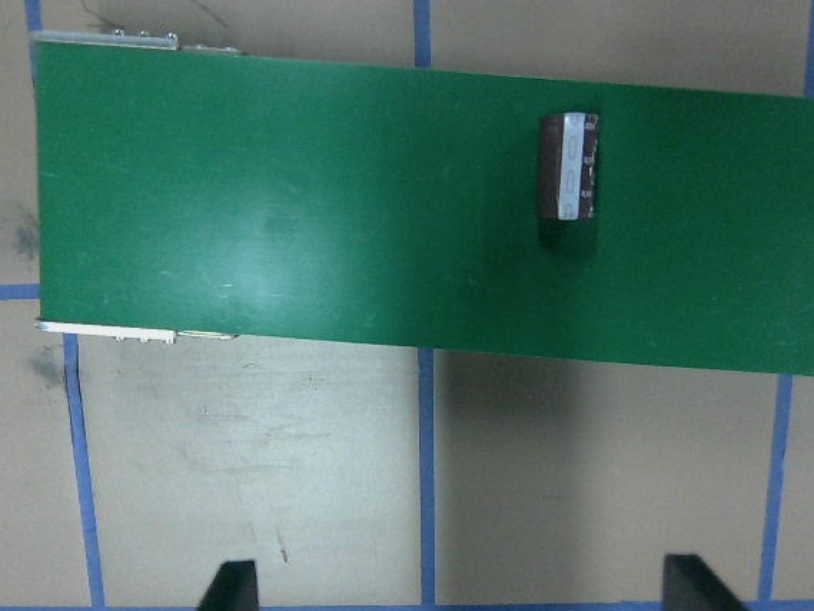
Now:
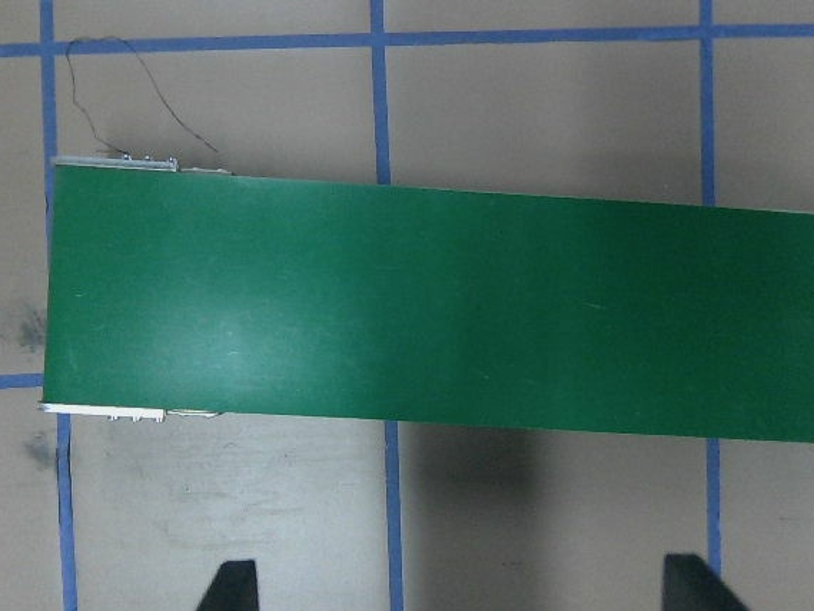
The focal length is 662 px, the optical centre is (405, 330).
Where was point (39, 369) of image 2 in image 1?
[37, 281]
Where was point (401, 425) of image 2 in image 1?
[433, 350]
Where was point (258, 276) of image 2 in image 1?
[275, 179]
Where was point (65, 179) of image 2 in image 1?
[47, 59]
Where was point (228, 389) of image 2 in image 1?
[244, 310]
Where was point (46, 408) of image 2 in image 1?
[44, 327]
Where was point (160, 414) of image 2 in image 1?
[170, 335]
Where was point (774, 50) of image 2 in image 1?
out of view
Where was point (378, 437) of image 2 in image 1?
[410, 360]
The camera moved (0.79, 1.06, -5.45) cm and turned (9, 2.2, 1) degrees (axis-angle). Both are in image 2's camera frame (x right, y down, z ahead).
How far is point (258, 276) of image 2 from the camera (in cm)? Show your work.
In image 1: (275, 179)
Lens distortion: small
Without the rotation = (275, 179) rotated by (-9, -2.2, -1) degrees = (250, 287)
Shift in y = 287 − 276 = 11 px
Pixels from centre = 287 − 330 = -43 px
Depth = (focal length × move down − pixels from centre × move ahead) / shift = (662 × 1.06 − (-43) × (-5.45)) / 11 = (701.72 − 234.35) / 11 = 467.37 / 11 = 42.5 cm
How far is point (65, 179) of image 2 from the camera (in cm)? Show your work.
In image 1: (47, 59)
Lens distortion: small
Without the rotation = (47, 59) rotated by (-9, -2.2, -1) degrees = (28, 176)
Shift in x = 28 − 65 = -37 px
Pixels from centre = 28 − 405 = -377 px
Depth = (focal length × move right − pixels from centre × move ahead) / shift = (662 × 0.79 − (-377) × (-5.45)) / (-37) = (522.98 − 2054.65) / (-37) = -1531.67 / (-37) = 41.4 cm
